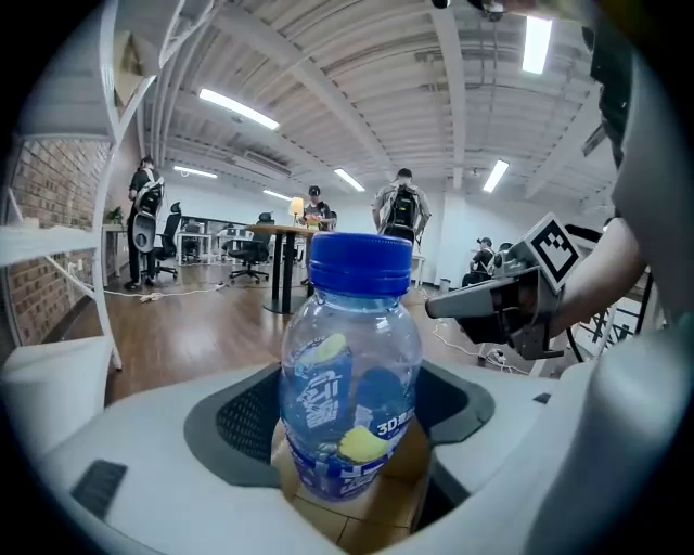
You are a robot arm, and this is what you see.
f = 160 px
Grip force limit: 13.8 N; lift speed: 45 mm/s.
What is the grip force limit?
The grip force limit is 13.8 N.

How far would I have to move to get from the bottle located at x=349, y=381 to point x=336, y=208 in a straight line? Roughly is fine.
~5.4 m

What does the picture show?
A wide-angle view of a clear plastic bottle with a blue cap held close to the camera, in an office-like room with people, tables and chairs behind it.

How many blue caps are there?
Just one

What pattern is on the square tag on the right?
A black-and-white marker pattern

